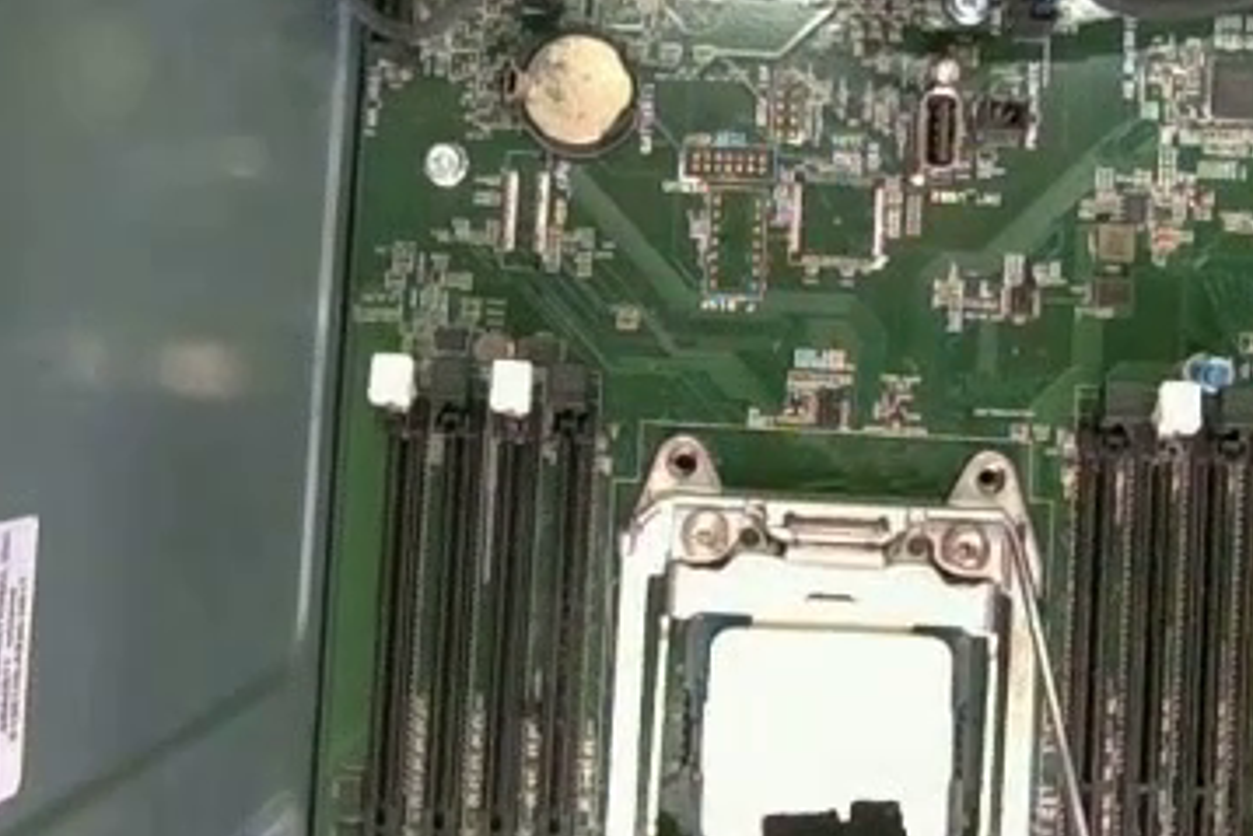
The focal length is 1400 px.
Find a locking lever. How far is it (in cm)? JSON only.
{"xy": [1069, 760], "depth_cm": 24.4}
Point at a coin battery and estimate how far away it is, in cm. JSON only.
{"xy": [572, 89], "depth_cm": 25.0}
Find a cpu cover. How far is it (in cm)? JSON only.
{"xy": [817, 543], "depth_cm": 24.6}
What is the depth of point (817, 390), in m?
0.253
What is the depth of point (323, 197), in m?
0.247
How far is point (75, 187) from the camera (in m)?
0.155
